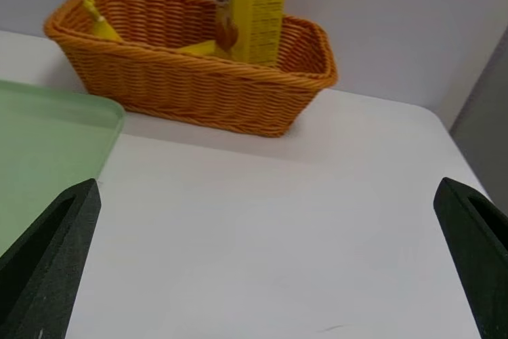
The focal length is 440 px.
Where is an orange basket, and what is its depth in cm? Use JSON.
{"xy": [207, 91], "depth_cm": 44.4}
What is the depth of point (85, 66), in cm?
43.6
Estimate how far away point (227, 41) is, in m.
0.454
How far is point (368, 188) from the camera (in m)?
0.448
